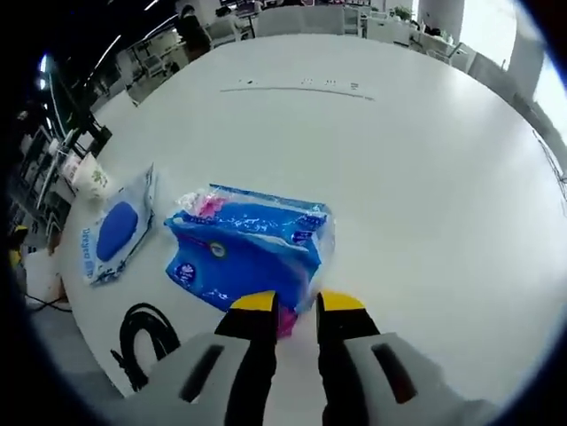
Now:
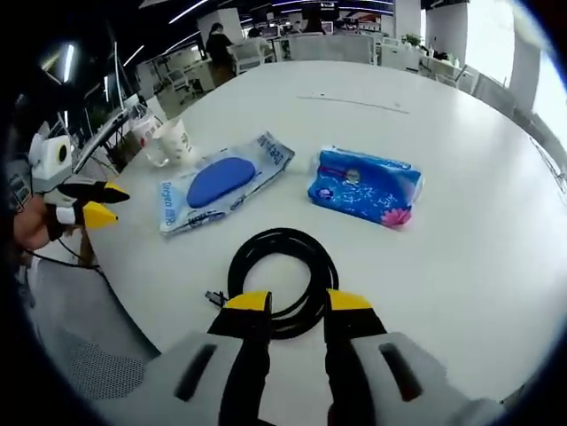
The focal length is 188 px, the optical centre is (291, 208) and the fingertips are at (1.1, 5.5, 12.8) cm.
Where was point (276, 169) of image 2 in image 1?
[145, 228]
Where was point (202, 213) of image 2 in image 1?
[104, 270]
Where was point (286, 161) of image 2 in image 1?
[149, 219]
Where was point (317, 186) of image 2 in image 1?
[179, 261]
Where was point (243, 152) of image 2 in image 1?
[134, 192]
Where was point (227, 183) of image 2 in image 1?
[118, 236]
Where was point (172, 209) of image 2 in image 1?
[90, 261]
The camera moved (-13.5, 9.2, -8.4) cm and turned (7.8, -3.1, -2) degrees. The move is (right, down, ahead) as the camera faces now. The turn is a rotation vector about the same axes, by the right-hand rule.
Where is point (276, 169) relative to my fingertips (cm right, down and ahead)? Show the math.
In image 1: (145, 228)
Lens distortion: too large to triangulate
Depth by eye ≈ 25.1 cm
Right of the camera = (x - centre x) · depth / focal length = (276 - 291) · 25.1 / 188 = -2.0 cm
Down from the camera = (y - centre y) · depth / focal length = (169 - 208) · 25.1 / 188 = -5.2 cm
Offset = (right, down, depth) - fingertips = (-2.0, -5.2, 25.1) - (1.1, 5.5, 12.8) = (-3.1, -10.7, 12.3) cm
Between the fingers? no
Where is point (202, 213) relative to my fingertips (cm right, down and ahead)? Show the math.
In image 1: (104, 270)
Lens distortion: too large to triangulate
Depth by eye ≈ 23.2 cm
Right of the camera ≈ -12.0 cm
Down from the camera ≈ 0.7 cm
Offset = (right, down, depth) - fingertips = (-12.0, 0.7, 23.2) - (1.1, 5.5, 12.8) = (-13.1, -4.8, 10.4) cm
Between the fingers? no
